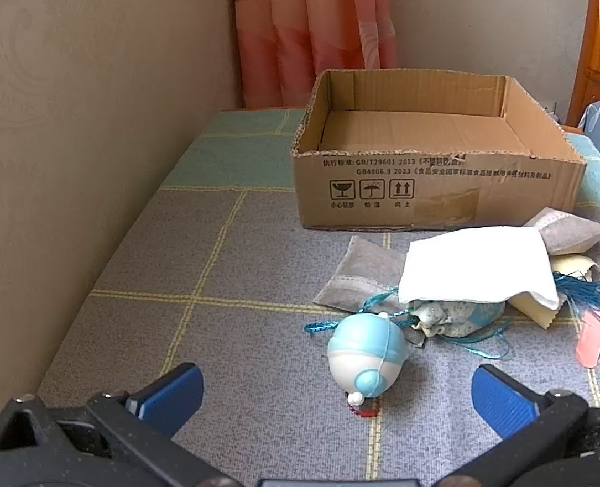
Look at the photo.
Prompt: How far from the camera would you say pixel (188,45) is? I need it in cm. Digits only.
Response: 56.7

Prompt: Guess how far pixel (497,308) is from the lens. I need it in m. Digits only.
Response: 0.258

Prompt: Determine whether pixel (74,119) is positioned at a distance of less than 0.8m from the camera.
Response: Yes

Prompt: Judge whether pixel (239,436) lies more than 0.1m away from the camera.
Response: Yes

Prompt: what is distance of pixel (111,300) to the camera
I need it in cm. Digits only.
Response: 33.1

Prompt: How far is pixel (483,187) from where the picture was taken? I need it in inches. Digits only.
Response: 12.5

